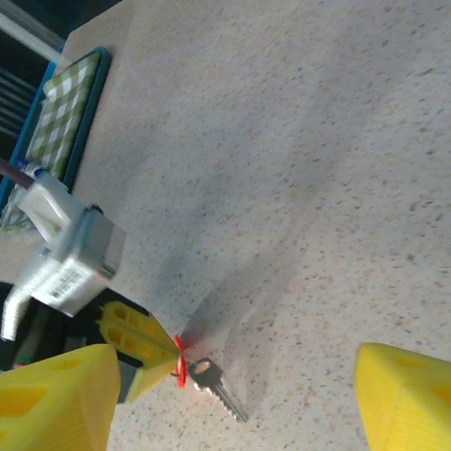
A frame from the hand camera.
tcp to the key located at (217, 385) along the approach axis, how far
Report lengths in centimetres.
About 12.2 centimetres along the axis.
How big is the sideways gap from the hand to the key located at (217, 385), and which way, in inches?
It's 0.4 inches left.
